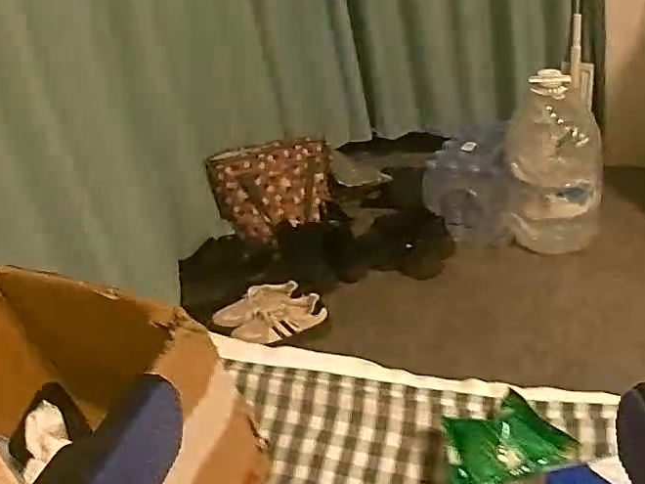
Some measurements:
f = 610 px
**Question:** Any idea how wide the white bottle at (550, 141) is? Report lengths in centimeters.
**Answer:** 23.4cm

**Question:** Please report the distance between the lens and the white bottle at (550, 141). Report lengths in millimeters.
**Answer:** 1361mm

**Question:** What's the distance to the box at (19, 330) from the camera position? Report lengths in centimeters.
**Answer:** 39.3cm

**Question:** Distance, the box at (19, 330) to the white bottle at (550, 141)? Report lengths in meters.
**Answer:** 1.191m

